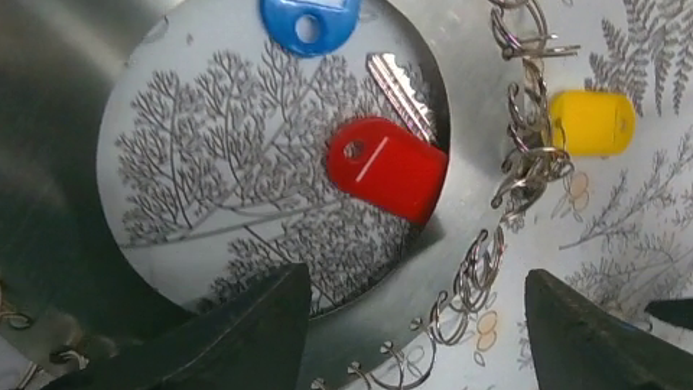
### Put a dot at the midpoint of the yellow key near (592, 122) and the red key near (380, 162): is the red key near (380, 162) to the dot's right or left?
Left.

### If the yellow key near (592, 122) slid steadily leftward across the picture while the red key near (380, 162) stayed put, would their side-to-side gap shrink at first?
Yes.

